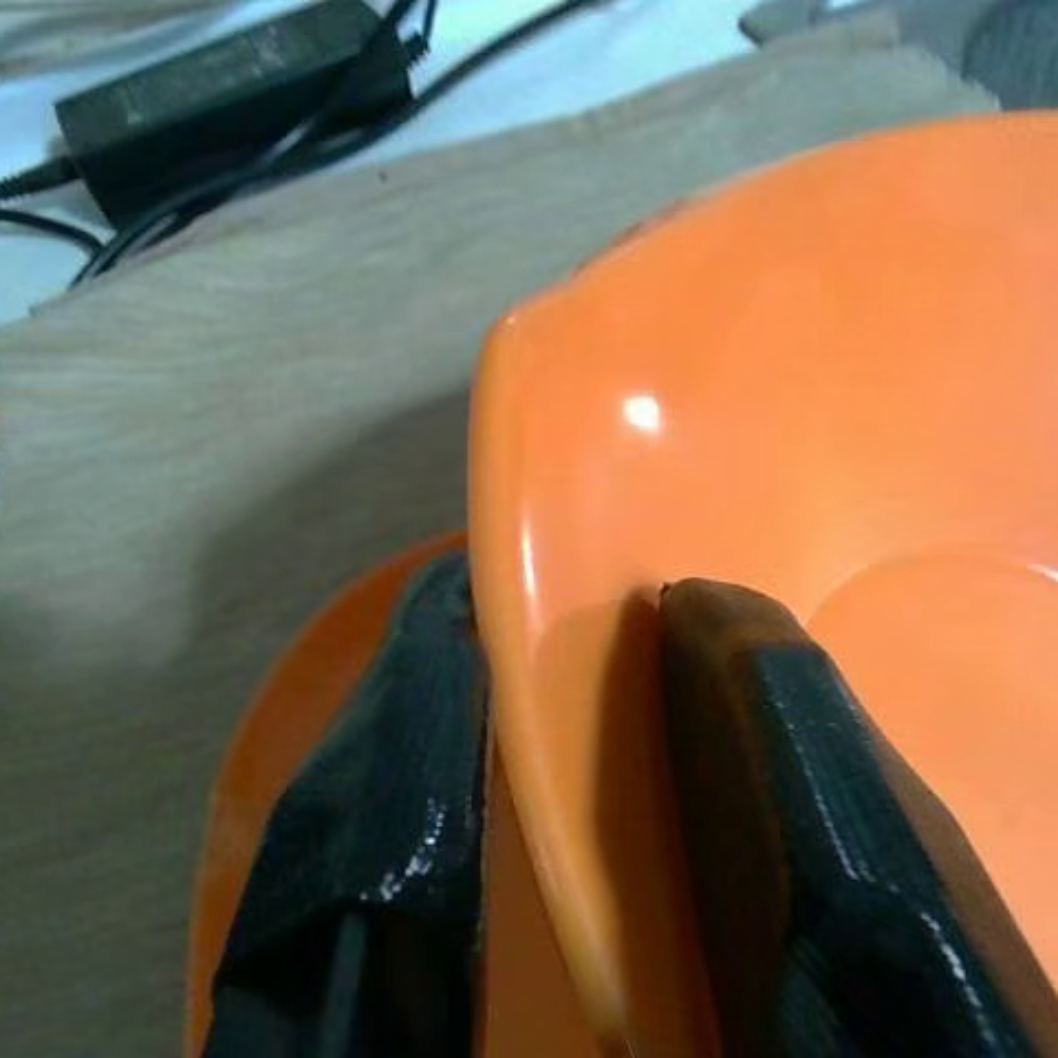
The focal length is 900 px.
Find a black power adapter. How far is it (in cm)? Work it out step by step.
Pixel: (148, 133)
Endpoints: (74, 169), (400, 39)
Size in the image = sqrt((400 - 74)**2 + (169 - 39)**2) = 351 px
Physical size ~ 13.4 cm
Distance = focal length * physical size / size in the image = 900 * 13.4 / 351 = 34.4 cm
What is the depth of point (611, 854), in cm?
7.6
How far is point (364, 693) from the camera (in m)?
0.073
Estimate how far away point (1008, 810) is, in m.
0.115
